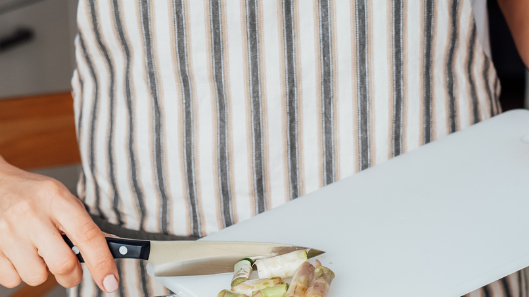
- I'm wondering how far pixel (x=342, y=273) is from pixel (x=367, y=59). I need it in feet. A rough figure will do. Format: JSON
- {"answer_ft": 1}
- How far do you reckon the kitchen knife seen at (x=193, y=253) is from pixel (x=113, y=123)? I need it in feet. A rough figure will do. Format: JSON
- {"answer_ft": 1}
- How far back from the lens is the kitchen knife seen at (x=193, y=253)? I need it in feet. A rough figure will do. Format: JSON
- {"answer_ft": 4}
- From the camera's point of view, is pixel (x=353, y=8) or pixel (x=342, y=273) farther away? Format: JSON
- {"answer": "pixel (x=353, y=8)"}
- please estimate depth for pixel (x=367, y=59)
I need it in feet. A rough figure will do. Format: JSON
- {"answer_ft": 5}
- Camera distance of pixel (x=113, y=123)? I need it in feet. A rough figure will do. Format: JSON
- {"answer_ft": 5}
